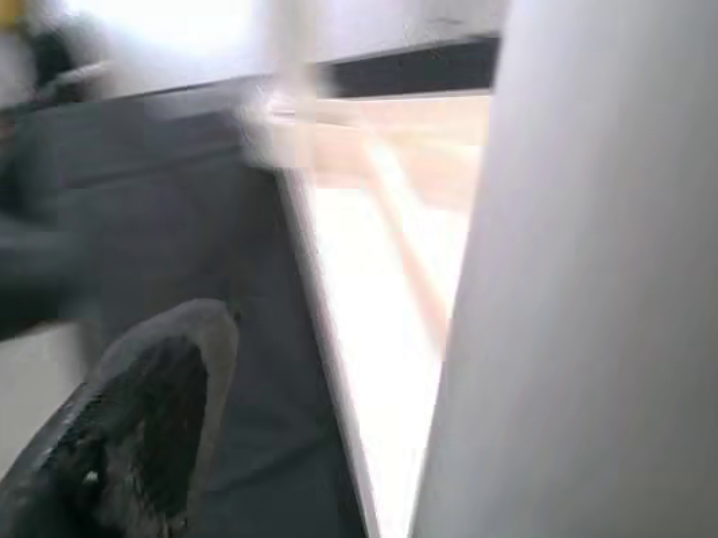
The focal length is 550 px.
How far does point x=474, y=464 sit from the leg at pixel x=631, y=269? Reply in plain English.
Going straight from the leg at pixel x=631, y=269 to point x=474, y=464 covers 30 mm.

Is distance camera to point x=499, y=480 smaller than 100 mm? (yes/no)
Yes.

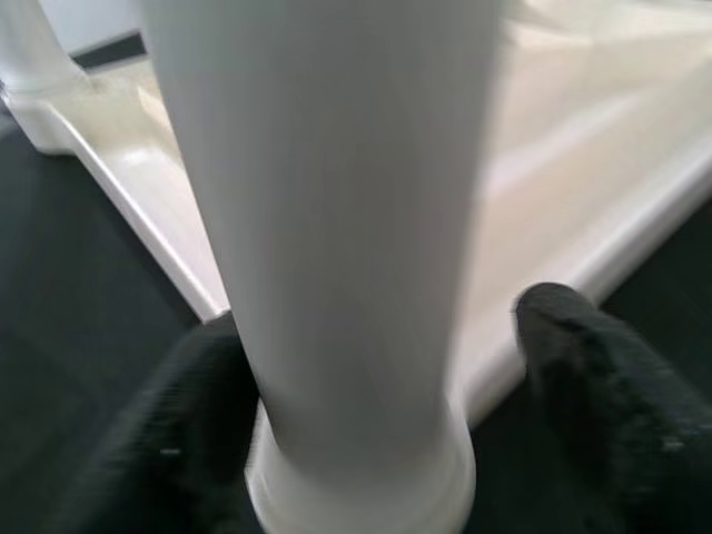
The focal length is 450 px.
How far does point x=274, y=495 sit from the leg at pixel x=333, y=224? Reply in plain English.
Going straight from the leg at pixel x=333, y=224 to point x=274, y=495 covers 63 mm.

Is distance camera to point x=218, y=392 smaller than 99 mm? (yes/no)
Yes.

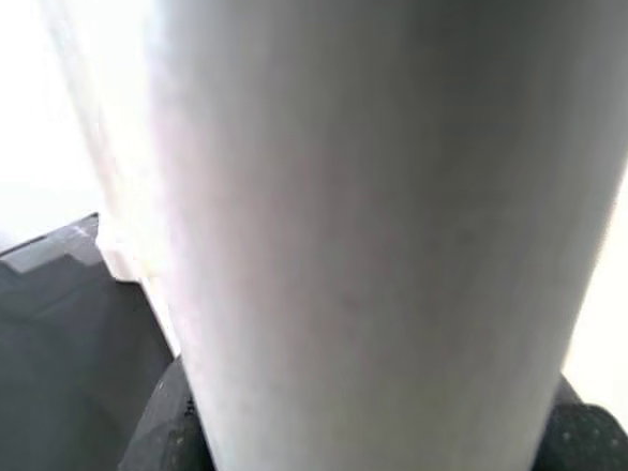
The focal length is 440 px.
How far does the leg at pixel x=390, y=244 sit from point x=317, y=143? Reply in plain English.
Going straight from point x=317, y=143 to the leg at pixel x=390, y=244 covers 13 mm.

Is distance camera to the leg at pixel x=390, y=244 smaller than 100 mm? (yes/no)
Yes.

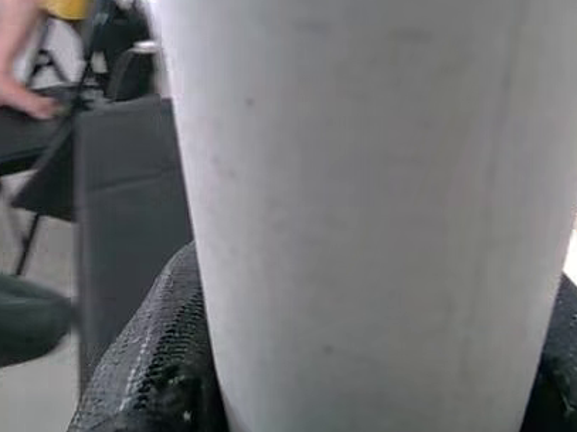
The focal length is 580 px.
How far does point x=567, y=40 sit from point x=220, y=363? Reply in plain English.
Going straight from point x=220, y=363 to point x=567, y=40 covers 45 mm.

Is distance camera to point x=220, y=363 smaller than 100 mm? (yes/no)
Yes.

